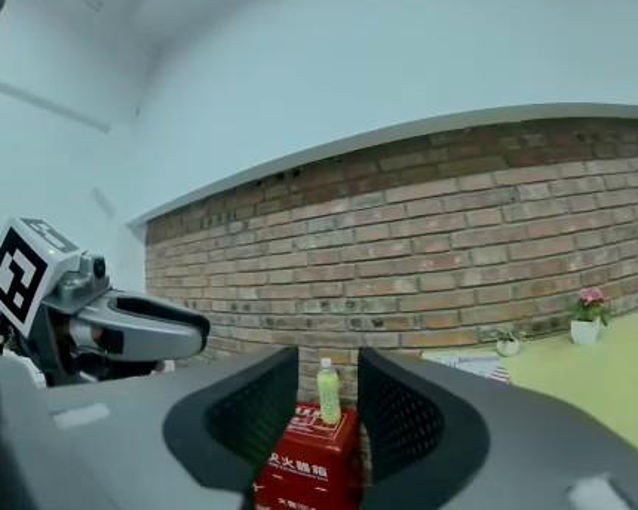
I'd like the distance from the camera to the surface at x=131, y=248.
About 50.9 inches.
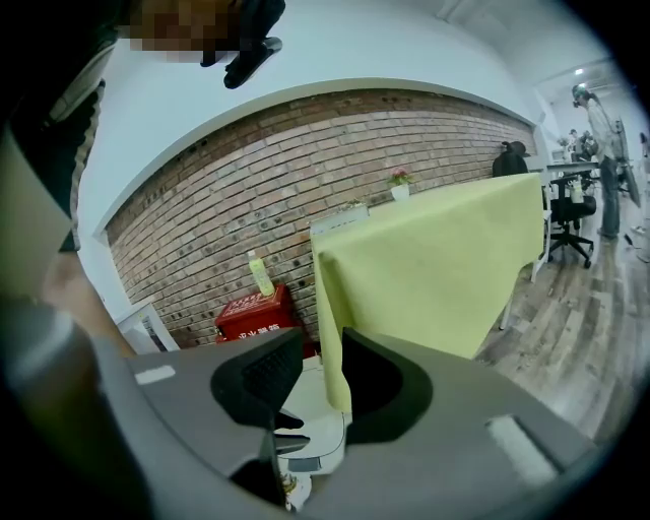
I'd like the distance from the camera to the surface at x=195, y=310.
About 30.6 inches.
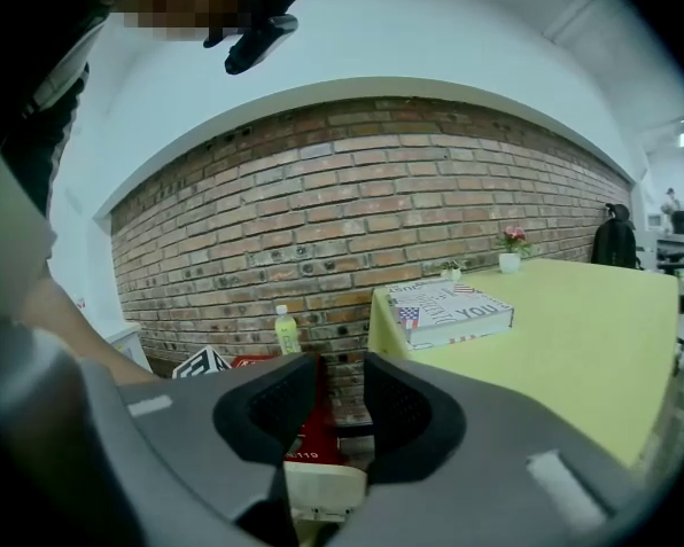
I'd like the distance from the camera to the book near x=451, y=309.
About 9.5 inches.
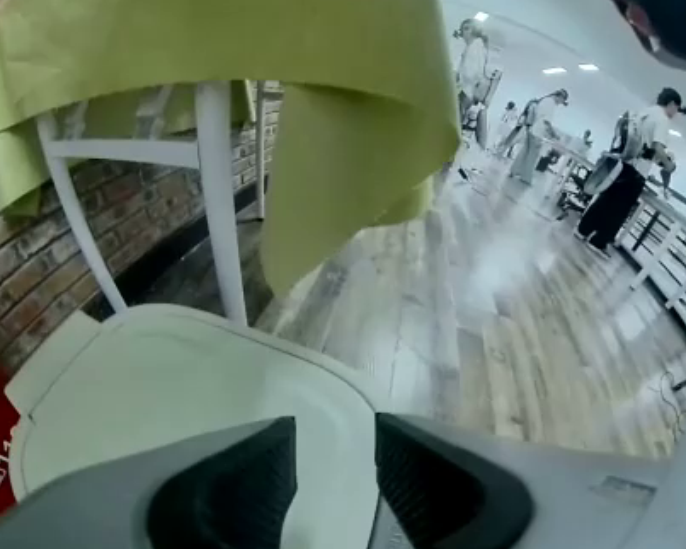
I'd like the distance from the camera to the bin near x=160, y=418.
About 5.1 inches.
